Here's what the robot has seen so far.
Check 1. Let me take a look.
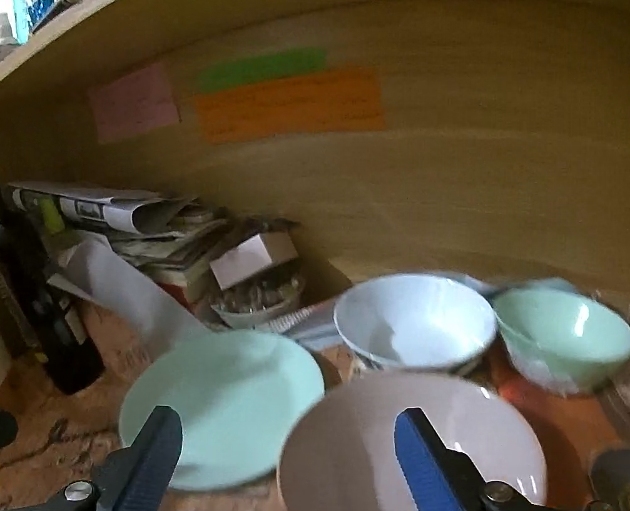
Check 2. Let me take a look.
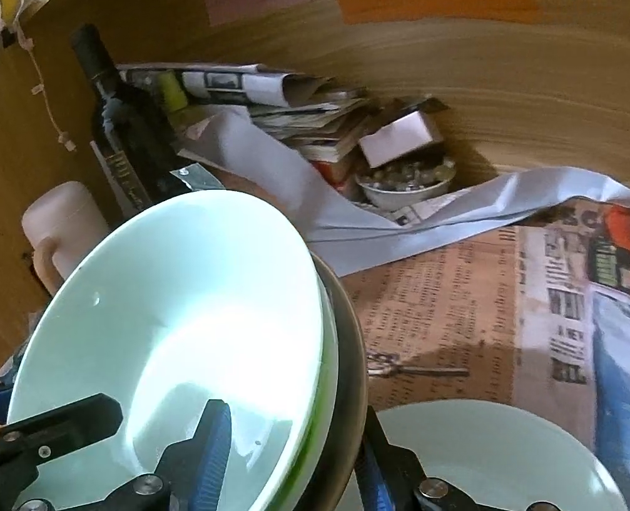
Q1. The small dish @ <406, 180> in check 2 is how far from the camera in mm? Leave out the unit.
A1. 374

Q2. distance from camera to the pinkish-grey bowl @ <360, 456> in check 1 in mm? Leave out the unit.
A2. 239

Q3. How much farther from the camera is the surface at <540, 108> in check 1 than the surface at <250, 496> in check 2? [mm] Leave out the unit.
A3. 197

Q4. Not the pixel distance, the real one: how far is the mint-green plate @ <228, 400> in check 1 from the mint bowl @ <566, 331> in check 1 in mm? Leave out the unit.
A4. 343

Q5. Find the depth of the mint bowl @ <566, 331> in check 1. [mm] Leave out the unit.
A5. 331

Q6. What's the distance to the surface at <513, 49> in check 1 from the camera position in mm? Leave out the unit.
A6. 286

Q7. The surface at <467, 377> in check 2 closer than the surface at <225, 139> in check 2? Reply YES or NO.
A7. YES

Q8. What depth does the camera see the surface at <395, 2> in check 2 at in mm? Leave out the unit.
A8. 341

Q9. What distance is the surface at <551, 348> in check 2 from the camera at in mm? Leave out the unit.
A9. 231

